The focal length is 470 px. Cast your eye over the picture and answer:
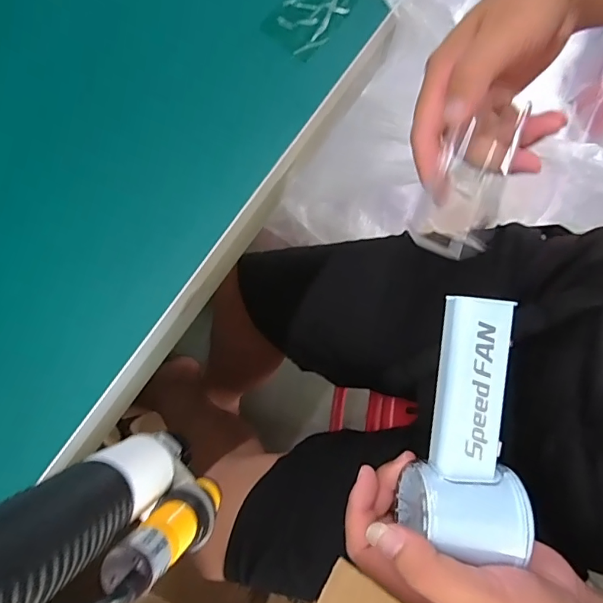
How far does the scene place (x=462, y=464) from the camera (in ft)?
0.83

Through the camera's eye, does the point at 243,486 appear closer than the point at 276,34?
No

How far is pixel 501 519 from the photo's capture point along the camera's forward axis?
249mm

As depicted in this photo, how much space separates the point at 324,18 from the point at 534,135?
0.527 feet

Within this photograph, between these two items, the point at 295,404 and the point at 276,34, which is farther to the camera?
the point at 295,404

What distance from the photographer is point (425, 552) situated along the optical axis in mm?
229

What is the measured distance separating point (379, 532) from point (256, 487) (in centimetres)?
25.3

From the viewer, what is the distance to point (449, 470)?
0.25 metres

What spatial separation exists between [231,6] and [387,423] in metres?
0.47

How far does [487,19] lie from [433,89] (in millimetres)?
44

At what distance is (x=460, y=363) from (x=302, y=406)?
0.83 m

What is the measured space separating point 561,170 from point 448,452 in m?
0.30

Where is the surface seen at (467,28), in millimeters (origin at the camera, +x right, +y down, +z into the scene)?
(97, -160, 276)

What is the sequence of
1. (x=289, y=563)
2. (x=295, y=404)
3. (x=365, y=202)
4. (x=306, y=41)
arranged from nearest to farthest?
1. (x=306, y=41)
2. (x=289, y=563)
3. (x=365, y=202)
4. (x=295, y=404)

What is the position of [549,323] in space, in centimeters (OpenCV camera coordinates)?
(18.2, 1.6, 34.4)

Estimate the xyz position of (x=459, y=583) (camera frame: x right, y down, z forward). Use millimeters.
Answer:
(74, 133, 222)

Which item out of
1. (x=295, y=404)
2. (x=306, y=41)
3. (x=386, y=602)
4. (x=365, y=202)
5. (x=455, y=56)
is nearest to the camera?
(x=386, y=602)

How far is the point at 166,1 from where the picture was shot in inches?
18.96

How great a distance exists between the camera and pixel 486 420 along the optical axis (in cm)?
25.1

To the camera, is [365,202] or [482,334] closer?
[482,334]

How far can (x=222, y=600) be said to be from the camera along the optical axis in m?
0.55

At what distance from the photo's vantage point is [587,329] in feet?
1.08

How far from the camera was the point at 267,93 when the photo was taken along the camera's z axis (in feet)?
1.74
